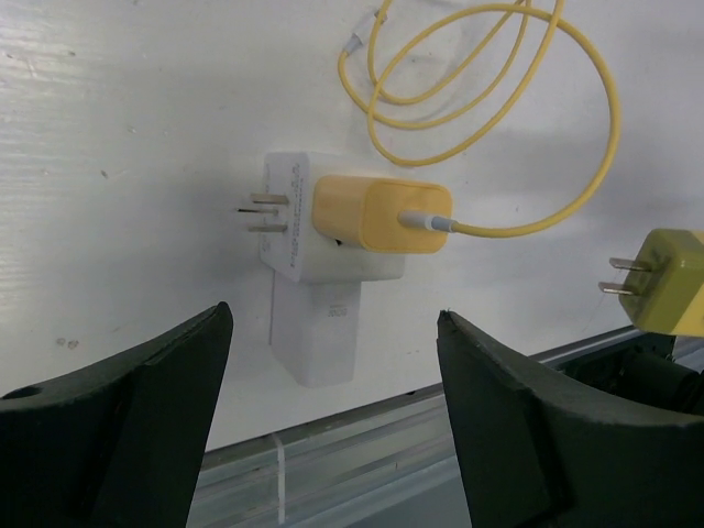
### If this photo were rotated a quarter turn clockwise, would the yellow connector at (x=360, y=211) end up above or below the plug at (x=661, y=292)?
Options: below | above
above

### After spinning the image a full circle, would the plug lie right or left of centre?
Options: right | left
right

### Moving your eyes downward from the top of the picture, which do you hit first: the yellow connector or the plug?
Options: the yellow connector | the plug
the yellow connector

